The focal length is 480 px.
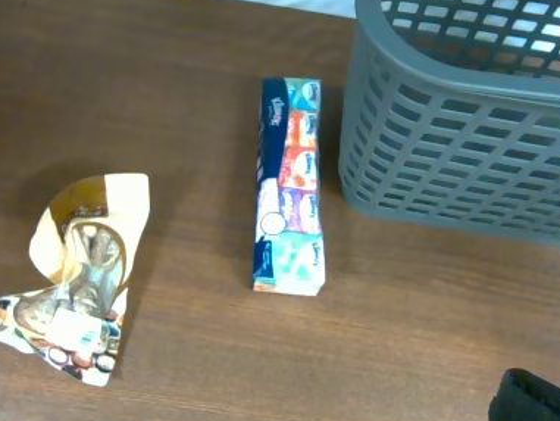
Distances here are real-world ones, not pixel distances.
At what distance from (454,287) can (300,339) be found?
19.2cm

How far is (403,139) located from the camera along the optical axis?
414mm

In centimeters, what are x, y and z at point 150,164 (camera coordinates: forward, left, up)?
(58.7, 16.1, 5.7)

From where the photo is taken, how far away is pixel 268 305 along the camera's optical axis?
1.707 ft

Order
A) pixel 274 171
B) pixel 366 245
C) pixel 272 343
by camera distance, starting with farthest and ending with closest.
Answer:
pixel 366 245 → pixel 274 171 → pixel 272 343

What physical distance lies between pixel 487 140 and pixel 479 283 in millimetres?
229

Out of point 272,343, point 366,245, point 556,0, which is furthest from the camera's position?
point 556,0

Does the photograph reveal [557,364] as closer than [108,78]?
Yes

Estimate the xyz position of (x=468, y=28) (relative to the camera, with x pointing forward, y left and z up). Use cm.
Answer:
(64.8, -24.6, 23.8)

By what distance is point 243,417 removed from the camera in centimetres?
46.3

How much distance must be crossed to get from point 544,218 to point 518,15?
0.28 meters

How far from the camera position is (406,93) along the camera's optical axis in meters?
0.37

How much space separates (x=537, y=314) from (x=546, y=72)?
0.34 metres

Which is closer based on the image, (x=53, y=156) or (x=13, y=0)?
(x=53, y=156)

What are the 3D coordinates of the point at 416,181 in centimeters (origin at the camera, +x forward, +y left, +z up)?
(48.9, -13.7, 2.8)

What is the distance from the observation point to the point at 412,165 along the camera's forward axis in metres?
0.47

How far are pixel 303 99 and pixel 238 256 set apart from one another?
0.670 feet

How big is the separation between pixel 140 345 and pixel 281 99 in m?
0.32

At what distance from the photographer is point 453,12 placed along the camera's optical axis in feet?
2.09

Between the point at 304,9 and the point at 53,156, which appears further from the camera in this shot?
the point at 304,9

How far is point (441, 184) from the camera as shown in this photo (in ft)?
1.61

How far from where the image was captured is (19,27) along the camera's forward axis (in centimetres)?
67.0

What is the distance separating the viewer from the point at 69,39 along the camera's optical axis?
66.8cm
